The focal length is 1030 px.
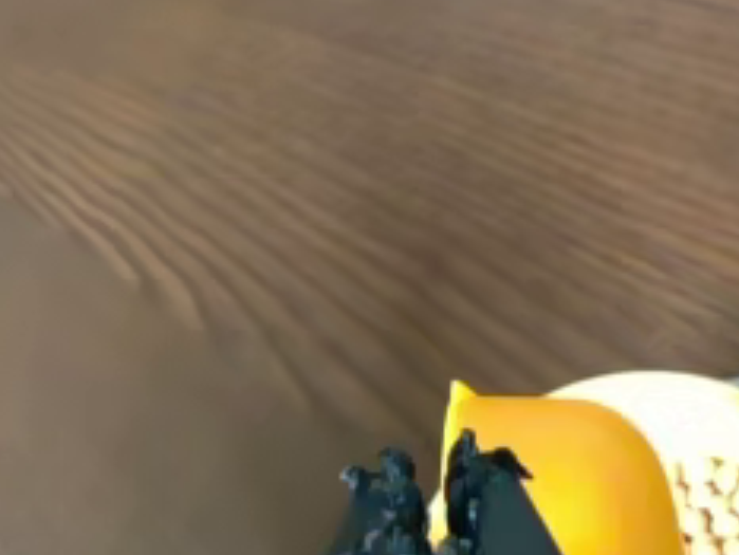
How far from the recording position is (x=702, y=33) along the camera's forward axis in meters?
0.34

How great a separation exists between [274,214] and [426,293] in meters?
0.10

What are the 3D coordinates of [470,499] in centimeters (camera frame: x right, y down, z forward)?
(0.9, 1.9, 8.9)

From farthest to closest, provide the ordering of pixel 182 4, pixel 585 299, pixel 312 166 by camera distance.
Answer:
1. pixel 182 4
2. pixel 312 166
3. pixel 585 299

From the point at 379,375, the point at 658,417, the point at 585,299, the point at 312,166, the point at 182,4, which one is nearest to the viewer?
the point at 658,417

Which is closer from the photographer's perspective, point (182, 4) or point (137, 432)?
point (137, 432)

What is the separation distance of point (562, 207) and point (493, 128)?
0.163ft

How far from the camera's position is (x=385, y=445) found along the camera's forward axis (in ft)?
1.21

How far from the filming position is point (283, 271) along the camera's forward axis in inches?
16.95

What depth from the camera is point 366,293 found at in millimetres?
398

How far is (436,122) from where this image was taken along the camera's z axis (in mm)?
407

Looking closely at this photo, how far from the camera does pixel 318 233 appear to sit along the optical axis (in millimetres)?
426

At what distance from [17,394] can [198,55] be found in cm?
19.2

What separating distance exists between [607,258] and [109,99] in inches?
13.18

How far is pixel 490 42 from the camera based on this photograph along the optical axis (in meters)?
0.40

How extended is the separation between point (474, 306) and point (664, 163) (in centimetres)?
8.2

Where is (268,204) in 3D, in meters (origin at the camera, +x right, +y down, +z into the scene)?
(-0.044, -0.033, 0.453)

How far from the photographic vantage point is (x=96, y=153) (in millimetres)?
555

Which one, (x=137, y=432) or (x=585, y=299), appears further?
(x=137, y=432)

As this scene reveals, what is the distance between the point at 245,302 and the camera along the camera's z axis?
44.0 cm

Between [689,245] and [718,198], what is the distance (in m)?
0.02

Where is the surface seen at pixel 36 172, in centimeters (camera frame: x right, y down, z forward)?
(-18.8, -6.0, 58.9)

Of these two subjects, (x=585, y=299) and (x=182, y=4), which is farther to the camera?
(x=182, y=4)
